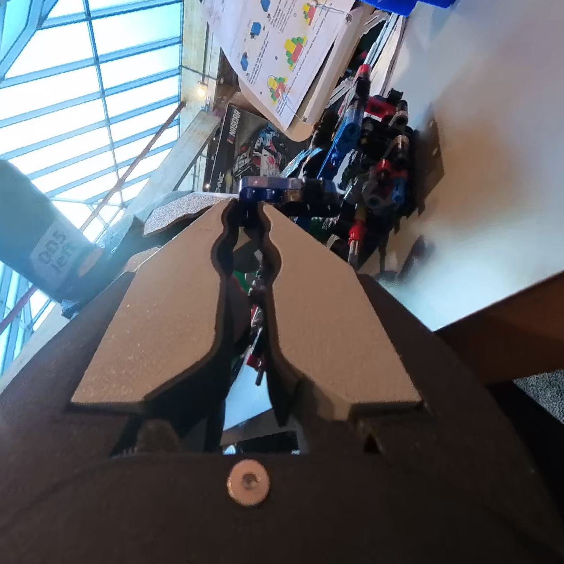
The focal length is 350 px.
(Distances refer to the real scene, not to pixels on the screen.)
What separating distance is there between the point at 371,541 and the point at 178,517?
0.03 metres

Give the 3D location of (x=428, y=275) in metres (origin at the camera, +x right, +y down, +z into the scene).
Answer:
(0.052, -0.004, 0.134)

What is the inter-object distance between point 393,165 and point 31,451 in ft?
0.55

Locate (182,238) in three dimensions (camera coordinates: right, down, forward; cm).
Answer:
(-3.1, -1.4, 10.6)

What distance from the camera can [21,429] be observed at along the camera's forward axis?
0.06 m

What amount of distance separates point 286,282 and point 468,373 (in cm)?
4.3

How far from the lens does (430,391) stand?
7.3 cm

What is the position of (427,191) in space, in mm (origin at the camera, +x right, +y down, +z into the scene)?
(66, -43, 166)

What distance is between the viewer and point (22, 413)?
61 millimetres

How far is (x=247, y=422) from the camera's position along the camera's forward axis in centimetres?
38.1

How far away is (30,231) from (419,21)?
42.0 centimetres

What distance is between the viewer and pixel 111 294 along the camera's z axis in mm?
85

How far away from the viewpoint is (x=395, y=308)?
9.0 centimetres

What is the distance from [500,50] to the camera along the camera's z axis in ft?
0.49

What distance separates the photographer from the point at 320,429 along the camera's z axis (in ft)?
0.24

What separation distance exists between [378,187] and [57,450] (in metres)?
0.17

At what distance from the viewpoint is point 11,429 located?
5.9 cm
